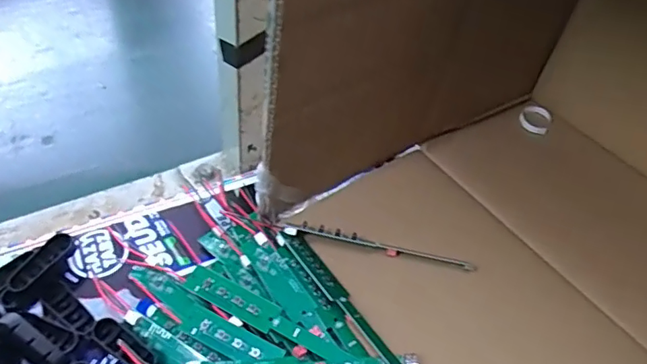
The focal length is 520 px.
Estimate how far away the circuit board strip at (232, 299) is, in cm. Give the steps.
Endpoints: (189, 274), (272, 320)
Real size ~ 6.4 cm
Size in pixels = sqrt((272 - 189)**2 + (320 - 274)**2) = 95 px
Depth = focal length * real size / size in pixels = 520 * 6.4 / 95 = 35.0 cm
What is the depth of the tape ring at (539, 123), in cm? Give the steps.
Endpoints: (518, 120), (552, 120)
Real size ~ 3.4 cm
Size in pixels = 552 - 518 = 34 px
Depth = focal length * real size / size in pixels = 520 * 3.4 / 34 = 52.0 cm
